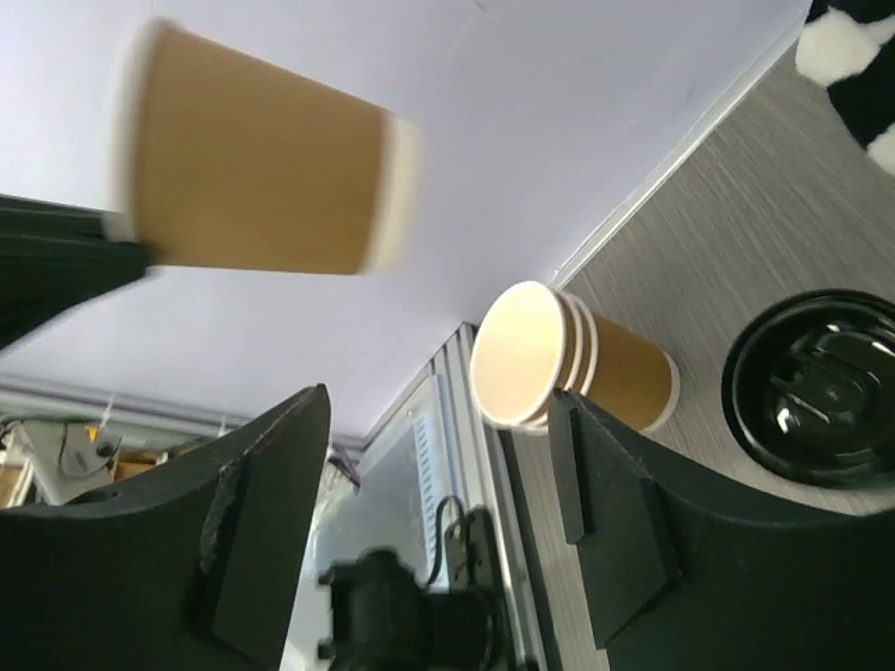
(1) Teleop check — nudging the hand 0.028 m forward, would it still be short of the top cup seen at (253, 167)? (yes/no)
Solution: yes
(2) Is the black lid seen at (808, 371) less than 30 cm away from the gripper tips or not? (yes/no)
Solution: yes
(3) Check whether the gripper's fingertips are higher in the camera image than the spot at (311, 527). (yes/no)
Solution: yes
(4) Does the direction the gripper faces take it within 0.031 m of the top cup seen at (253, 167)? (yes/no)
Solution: no
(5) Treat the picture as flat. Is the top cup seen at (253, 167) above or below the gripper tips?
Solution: above
